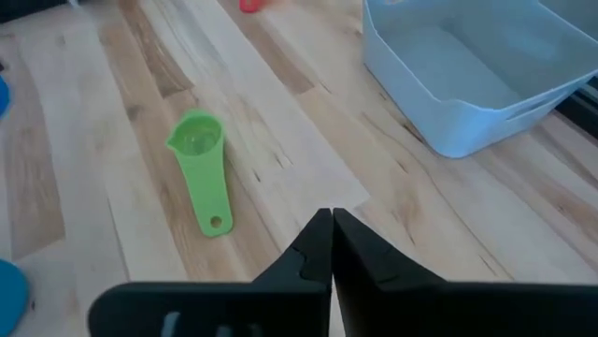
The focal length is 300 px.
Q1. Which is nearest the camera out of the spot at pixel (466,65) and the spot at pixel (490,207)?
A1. The spot at pixel (490,207).

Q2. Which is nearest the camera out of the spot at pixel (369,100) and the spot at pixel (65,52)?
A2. The spot at pixel (369,100).

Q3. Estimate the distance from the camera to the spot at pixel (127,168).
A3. 31.2 cm.

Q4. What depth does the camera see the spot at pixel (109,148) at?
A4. 32.6 cm.

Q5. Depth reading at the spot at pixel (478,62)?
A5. 35.0 cm.

